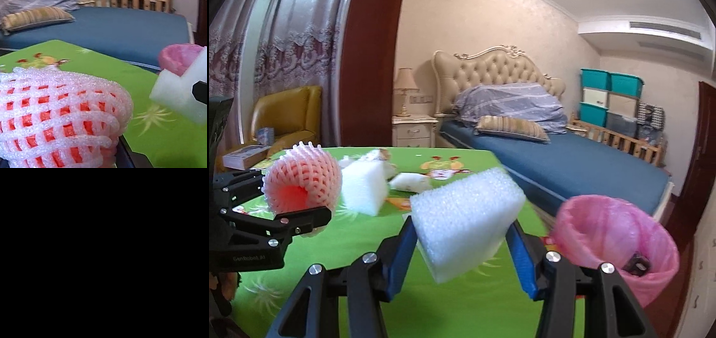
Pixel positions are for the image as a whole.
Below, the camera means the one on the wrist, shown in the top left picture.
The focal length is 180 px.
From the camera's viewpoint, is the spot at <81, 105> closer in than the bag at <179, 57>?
Yep.
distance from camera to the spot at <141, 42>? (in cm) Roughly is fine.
Approximately 96 cm.
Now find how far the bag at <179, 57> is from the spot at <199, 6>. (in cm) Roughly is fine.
Approximately 355 cm.
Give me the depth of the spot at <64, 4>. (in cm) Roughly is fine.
Approximately 198 cm.
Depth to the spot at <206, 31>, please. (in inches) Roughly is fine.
Approximately 129 in.
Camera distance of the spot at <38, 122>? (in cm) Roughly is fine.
Approximately 7 cm.
